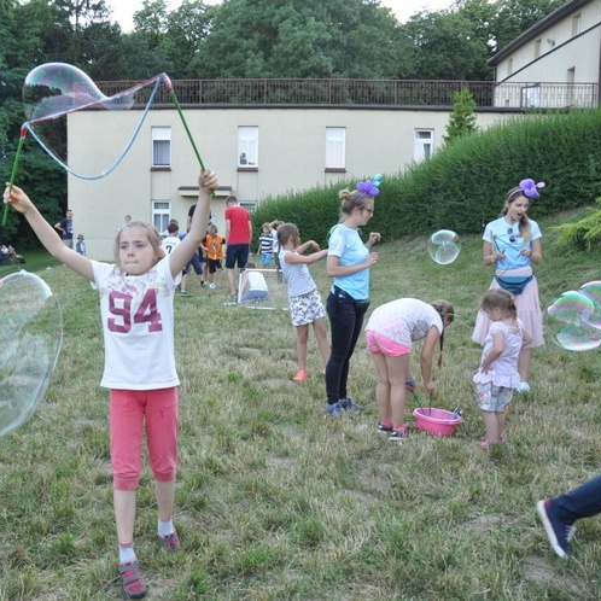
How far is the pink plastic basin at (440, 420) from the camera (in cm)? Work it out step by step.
Endpoints: (412, 412), (462, 421)
Real size ≈ 39.4 cm
Size in pixels = √((462 − 412)² + (421 − 412)²) = 51 px
Focal length ≈ 700 px
Distance = focal length × real size / size in pixels = 700 × 39.4 / 51 = 540.8 cm
